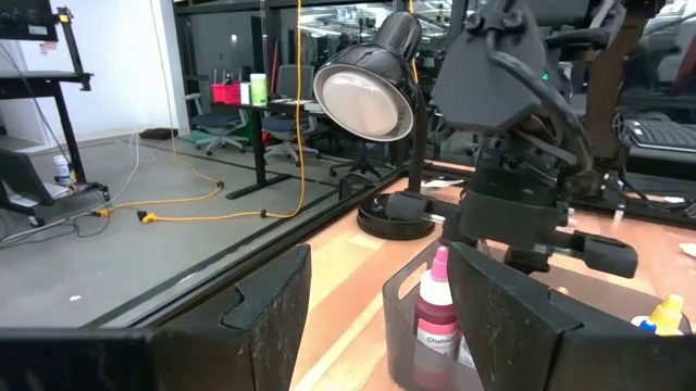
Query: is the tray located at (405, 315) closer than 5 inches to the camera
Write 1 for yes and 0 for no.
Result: 0
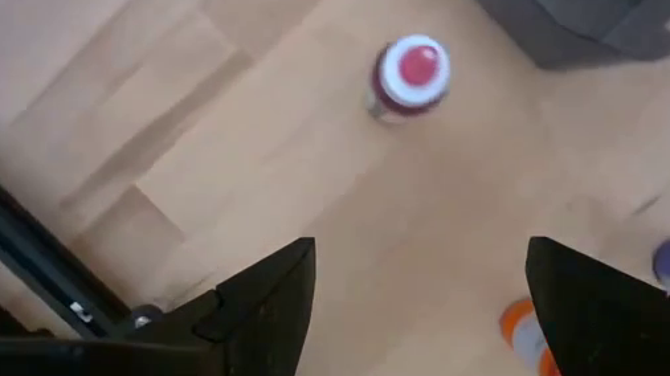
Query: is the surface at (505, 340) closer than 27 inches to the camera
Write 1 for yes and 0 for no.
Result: 1
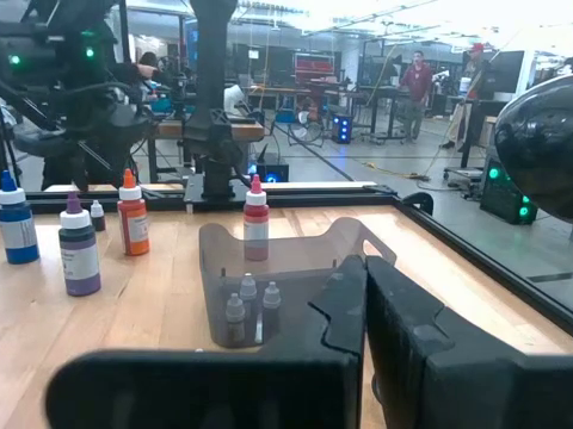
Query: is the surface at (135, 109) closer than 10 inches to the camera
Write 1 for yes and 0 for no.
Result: 0
